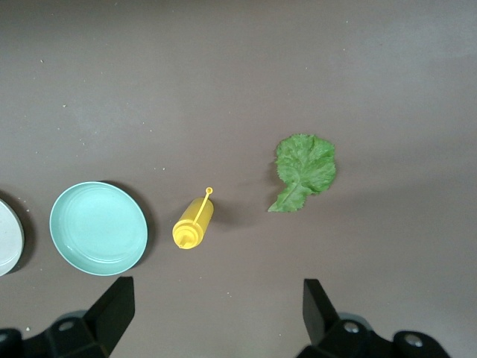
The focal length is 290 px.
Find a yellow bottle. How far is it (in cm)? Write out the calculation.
Position in the image: (189, 229)
Endpoints: (184, 212), (208, 224)
Size in pixels = √((208 - 184)² + (224 - 212)²) = 27 px
Real size ≈ 4.3 cm
Distance = focal length · real size / size in pixels = 290 · 4.3 / 27 = 46.2 cm
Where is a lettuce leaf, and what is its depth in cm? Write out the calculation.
Position in the image: (305, 156)
Endpoints: (299, 209), (309, 135)
Size in pixels = √((309 - 299)² + (209 - 135)²) = 75 px
Real size ≈ 14.3 cm
Distance = focal length · real size / size in pixels = 290 · 14.3 / 75 = 55.3 cm
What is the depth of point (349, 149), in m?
0.547
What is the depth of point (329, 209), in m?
0.571
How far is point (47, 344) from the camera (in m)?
0.097
